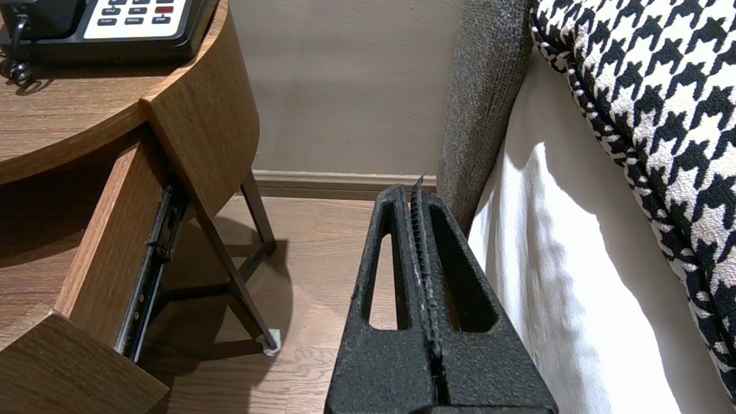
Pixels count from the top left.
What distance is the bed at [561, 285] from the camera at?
0.284 m
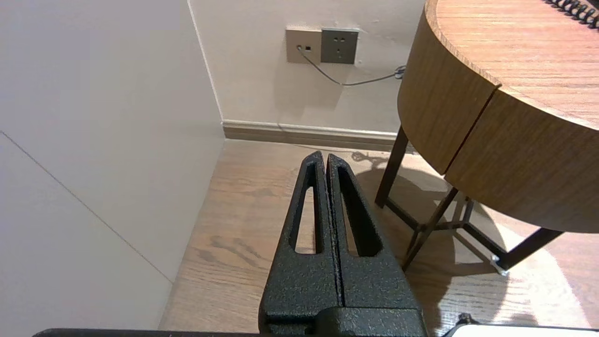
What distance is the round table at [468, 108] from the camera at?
0.338 m
